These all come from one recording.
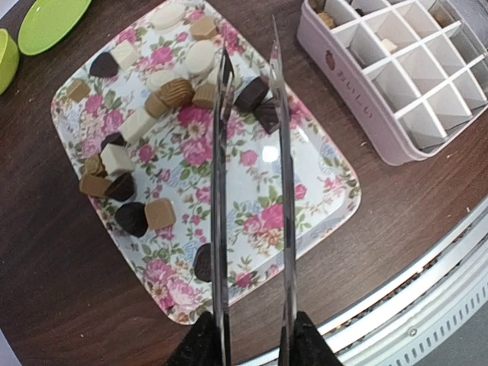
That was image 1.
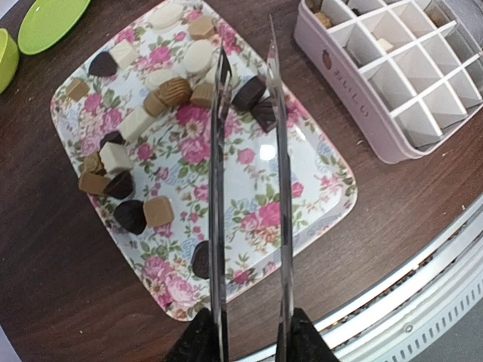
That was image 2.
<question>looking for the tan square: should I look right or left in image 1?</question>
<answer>left</answer>
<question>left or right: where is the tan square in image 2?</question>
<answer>left</answer>
